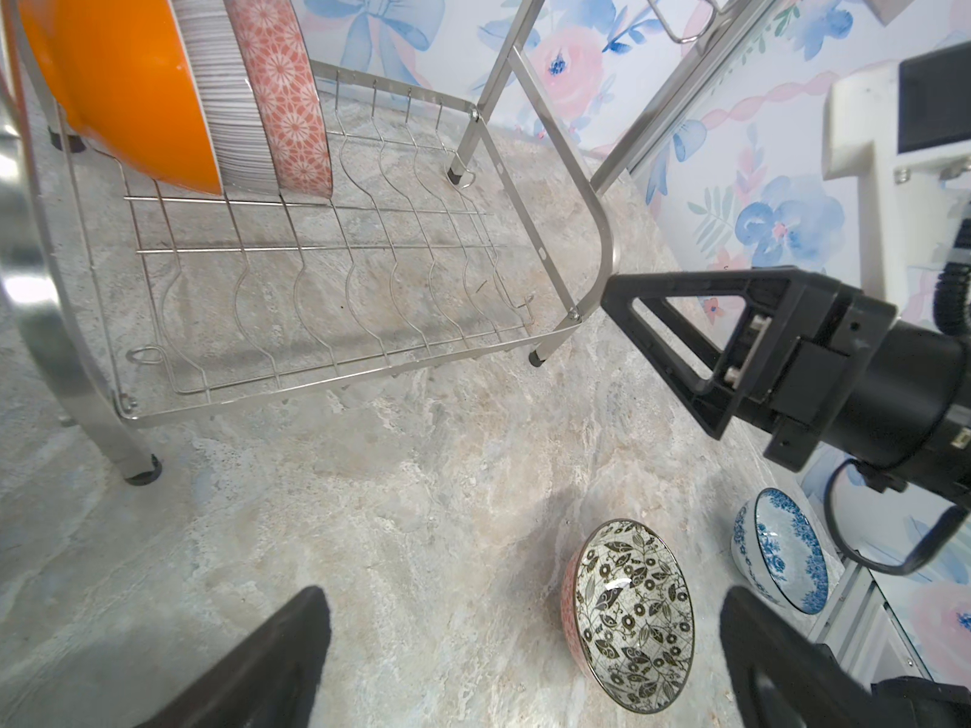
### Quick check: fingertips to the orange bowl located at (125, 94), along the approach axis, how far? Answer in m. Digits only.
0.172

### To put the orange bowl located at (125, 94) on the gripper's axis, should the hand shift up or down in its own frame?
up

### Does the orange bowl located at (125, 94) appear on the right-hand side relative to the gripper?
No.

